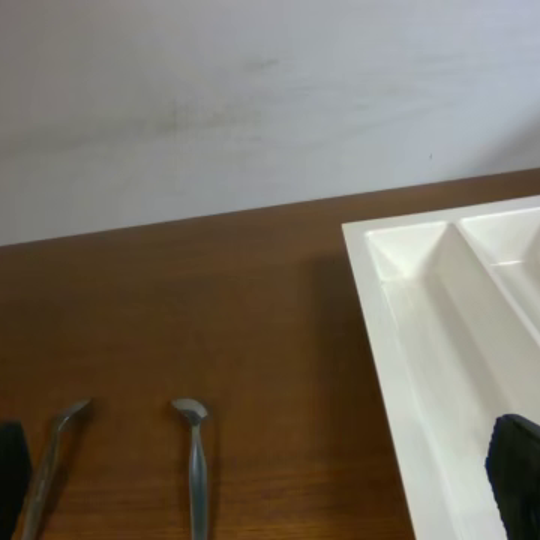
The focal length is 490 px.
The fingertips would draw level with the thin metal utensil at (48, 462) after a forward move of 6.2 inches.
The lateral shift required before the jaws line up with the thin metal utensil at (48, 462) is 5.5 inches to the left.
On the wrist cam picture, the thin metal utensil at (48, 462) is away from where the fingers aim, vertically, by 7.0 inches down.
